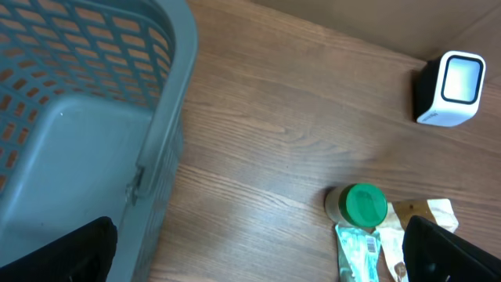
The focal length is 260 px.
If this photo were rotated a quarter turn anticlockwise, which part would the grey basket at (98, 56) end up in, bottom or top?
bottom

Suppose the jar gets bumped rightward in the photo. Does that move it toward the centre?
no

